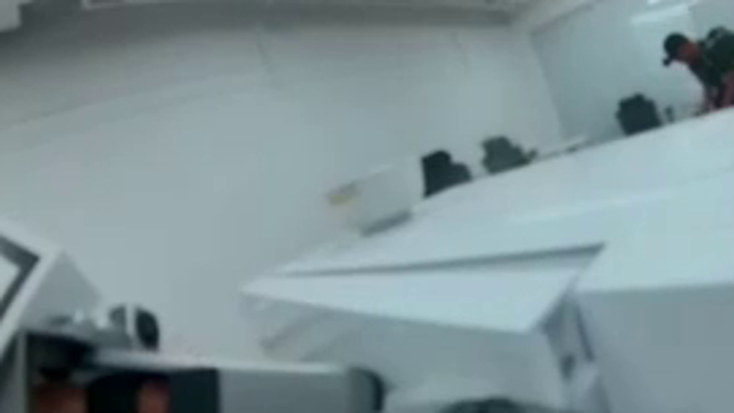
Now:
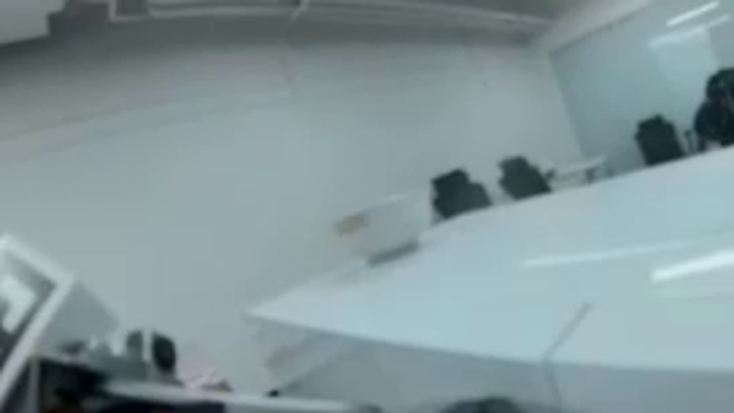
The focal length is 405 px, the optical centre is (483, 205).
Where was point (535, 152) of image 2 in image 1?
[517, 132]
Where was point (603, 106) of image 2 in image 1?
[584, 85]
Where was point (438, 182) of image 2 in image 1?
[424, 160]
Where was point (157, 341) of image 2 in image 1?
[141, 316]
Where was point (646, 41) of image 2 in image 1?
[626, 20]
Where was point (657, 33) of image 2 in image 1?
[637, 12]
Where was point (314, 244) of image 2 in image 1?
[297, 229]
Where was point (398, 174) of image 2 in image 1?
[380, 152]
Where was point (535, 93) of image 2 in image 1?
[516, 72]
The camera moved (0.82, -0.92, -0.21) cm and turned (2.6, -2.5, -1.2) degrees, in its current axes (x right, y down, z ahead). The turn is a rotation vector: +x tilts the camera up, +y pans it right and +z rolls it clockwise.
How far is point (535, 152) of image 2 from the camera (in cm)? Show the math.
Match in image 1: (517, 132)
Lens distortion: small
With the camera's turn undone = (517, 132) rotated by (-2.6, 2.5, 1.2) degrees = (536, 151)
Disparity in x = 536 − 535 = 1 px, too small to triangulate
Depth by eye ≈ 523.9 cm
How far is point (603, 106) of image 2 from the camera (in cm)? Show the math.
Match in image 1: (584, 85)
Lens distortion: small
With the camera's turn undone = (584, 85) rotated by (-2.6, 2.5, 1.2) degrees = (604, 106)
Disparity in x = 604 − 603 = 1 px, too small to triangulate
Depth by eye ≈ 538.6 cm
